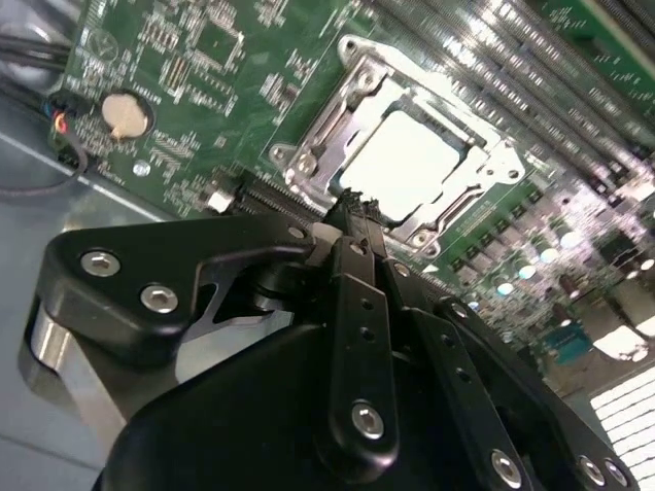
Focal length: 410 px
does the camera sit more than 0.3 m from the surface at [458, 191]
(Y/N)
N
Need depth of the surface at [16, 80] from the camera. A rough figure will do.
About 0.19 m
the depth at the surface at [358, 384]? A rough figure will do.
About 0.07 m
